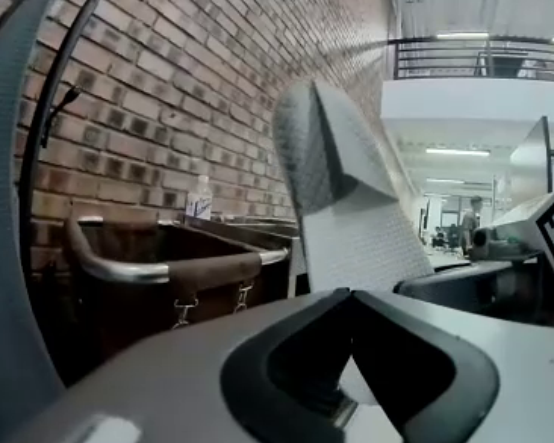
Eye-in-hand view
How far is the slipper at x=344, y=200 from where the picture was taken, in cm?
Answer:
17.1
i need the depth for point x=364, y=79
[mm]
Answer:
1953
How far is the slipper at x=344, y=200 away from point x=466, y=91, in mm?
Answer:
3327
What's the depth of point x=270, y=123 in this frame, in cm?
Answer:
102.5
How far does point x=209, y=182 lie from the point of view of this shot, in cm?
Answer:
83.6
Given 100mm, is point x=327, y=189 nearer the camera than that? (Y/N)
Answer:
N.
